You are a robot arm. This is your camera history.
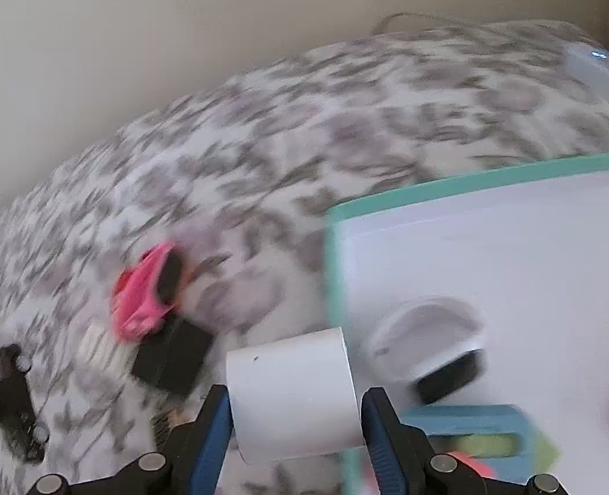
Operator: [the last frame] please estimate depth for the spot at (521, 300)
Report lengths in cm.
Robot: 17.0 centimeters
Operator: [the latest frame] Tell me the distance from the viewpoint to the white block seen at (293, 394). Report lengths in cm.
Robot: 10.4 centimeters
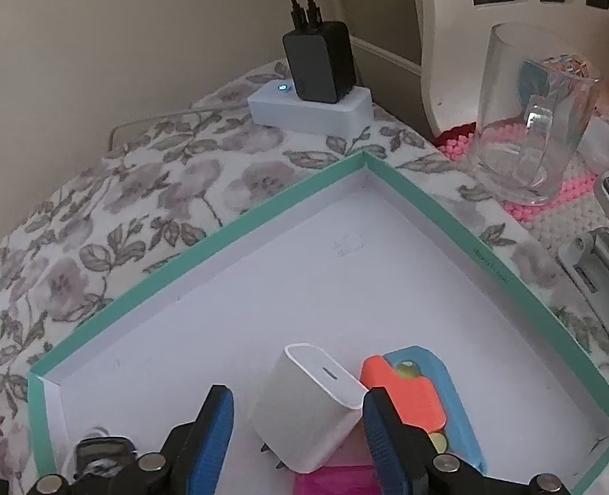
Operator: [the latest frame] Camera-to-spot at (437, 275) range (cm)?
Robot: 19.5 centimeters
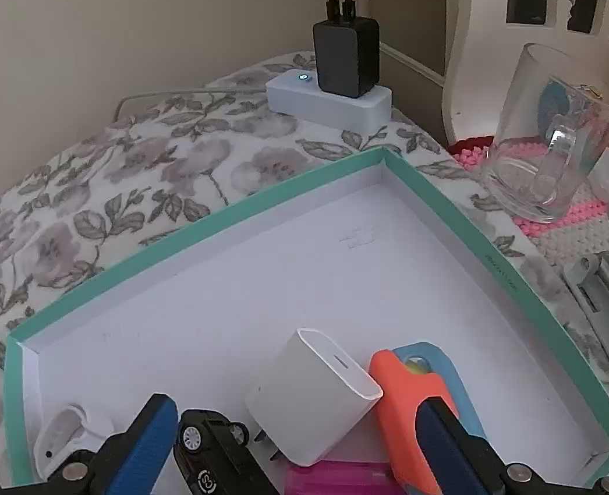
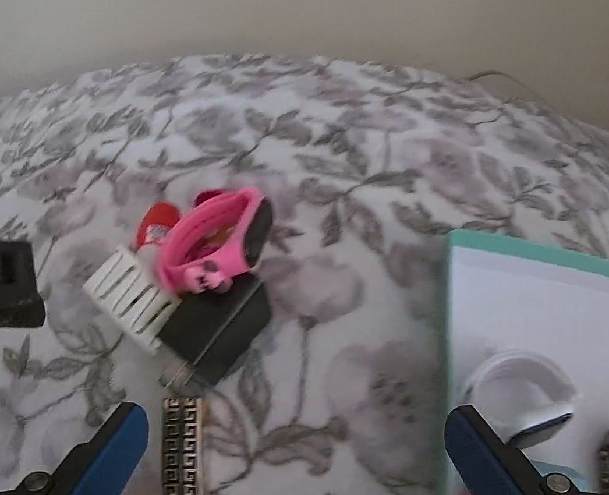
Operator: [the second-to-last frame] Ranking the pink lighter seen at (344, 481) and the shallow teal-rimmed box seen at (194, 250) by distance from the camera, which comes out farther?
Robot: the shallow teal-rimmed box
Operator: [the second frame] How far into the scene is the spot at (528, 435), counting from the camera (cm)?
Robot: 12.9 centimeters
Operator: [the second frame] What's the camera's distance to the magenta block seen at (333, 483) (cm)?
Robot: 13.2 centimeters
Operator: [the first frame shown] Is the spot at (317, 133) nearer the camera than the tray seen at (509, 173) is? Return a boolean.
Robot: false
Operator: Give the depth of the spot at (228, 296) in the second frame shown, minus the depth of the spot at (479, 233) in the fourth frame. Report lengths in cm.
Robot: 3.4 centimeters
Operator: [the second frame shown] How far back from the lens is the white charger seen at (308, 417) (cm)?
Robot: 13.0 centimeters
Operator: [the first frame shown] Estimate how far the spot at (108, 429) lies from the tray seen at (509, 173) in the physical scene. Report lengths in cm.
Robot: 32.9 centimeters
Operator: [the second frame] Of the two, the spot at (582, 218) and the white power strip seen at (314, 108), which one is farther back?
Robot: the white power strip seen at (314, 108)
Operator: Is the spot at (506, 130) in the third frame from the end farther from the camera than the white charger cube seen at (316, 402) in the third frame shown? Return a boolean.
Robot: true
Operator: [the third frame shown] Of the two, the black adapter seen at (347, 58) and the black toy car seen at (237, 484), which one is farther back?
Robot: the black adapter
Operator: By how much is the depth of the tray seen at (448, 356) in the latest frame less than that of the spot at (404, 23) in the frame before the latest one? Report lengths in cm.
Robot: 22.4 centimeters
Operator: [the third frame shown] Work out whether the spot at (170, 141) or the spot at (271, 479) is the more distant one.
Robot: the spot at (170, 141)
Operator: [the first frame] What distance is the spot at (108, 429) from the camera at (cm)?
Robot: 21.6 centimeters
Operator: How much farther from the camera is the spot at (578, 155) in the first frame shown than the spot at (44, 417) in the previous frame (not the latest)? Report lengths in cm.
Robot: 4.5 centimeters
